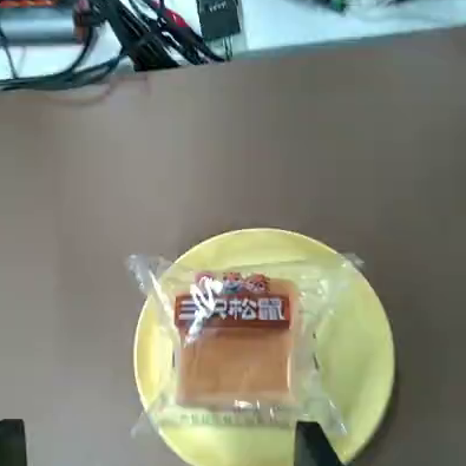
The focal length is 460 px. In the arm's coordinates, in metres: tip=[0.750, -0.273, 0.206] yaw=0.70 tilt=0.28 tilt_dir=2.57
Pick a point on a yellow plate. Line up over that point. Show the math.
Yellow plate: at (249, 458)
Spot straight below the gripper: (190, 393)
Gap right in the picture ≈ 0.035 m
Gap up in the picture ≈ -0.055 m
Picture right, in the arm's axes = (cos(yaw), sin(yaw)) = (cos(0.70), sin(0.70)) = (0.765, 0.644)
Picture up, in the arm's axes = (-sin(yaw), cos(yaw)) = (-0.644, 0.765)
Move = gap right × picture right + gap up × picture up = 0.035 × (0.765, 0.644) + (-0.055) × (-0.644, 0.765) = (0.062, -0.020) m
Goal = tip + move = (0.750, -0.273) + (0.062, -0.020) = (0.812, -0.293) m
Distance to move = √(0.062² + (-0.020)²) = 0.065 m
Lined up already (within 0.02 m)? 0.065 ≥ 0.02, so no
